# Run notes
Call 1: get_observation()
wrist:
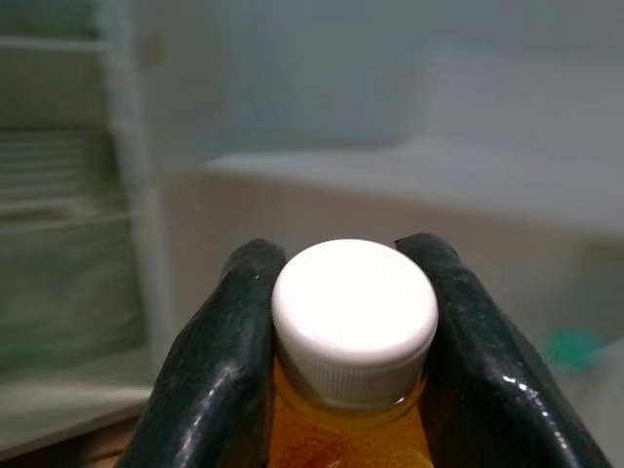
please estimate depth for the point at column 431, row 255 77 millimetres
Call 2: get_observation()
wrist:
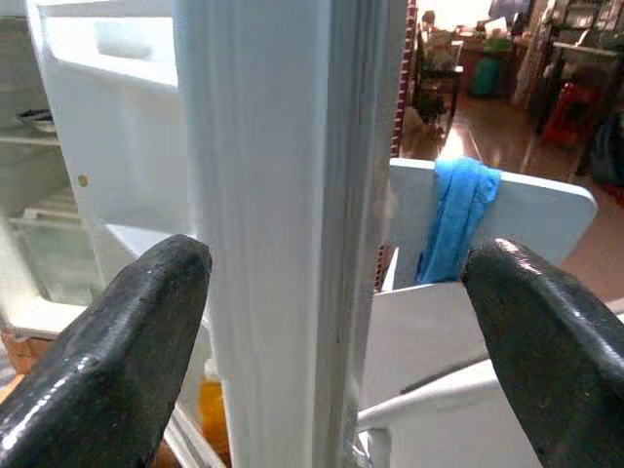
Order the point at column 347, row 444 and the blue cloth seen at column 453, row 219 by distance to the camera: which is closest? The point at column 347, row 444
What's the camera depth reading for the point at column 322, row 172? 262 millimetres
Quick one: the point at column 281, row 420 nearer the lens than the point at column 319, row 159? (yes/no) No
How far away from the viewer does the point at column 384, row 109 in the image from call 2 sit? 238 millimetres
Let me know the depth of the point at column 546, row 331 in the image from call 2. 69 millimetres
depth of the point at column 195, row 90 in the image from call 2 203 millimetres
